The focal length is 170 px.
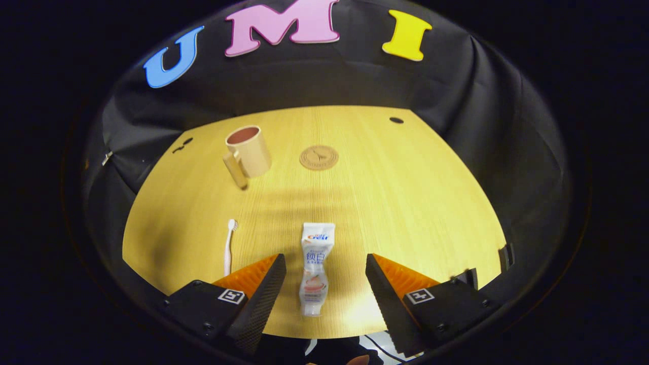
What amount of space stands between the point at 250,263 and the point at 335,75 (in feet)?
2.13

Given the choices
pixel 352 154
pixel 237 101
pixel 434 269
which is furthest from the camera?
pixel 237 101

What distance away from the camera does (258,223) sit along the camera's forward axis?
24.2cm

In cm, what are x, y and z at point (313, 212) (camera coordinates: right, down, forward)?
(-1.9, 4.6, 25.4)

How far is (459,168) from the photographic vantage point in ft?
1.03

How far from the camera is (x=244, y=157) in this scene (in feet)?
0.85

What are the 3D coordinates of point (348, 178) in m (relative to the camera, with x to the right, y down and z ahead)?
(0.042, -0.017, 0.296)

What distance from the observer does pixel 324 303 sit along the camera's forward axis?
0.16 m

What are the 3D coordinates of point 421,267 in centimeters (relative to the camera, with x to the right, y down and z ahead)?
(14.2, 13.5, 18.2)

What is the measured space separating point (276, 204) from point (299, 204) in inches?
1.58

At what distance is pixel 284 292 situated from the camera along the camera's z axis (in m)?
0.17

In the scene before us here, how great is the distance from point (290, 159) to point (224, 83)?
0.49 m

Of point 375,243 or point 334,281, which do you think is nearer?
point 334,281

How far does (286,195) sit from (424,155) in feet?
1.09

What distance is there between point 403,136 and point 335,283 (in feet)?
1.37

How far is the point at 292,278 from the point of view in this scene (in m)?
0.19

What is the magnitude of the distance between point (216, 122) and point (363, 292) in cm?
75.4

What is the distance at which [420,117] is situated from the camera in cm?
58.2

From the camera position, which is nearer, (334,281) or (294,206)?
(334,281)

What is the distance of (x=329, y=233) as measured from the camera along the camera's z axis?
0.22 m

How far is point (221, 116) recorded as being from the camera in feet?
1.85

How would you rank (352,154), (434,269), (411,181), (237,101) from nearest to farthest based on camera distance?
(434,269), (411,181), (352,154), (237,101)

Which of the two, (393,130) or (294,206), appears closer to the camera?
(294,206)
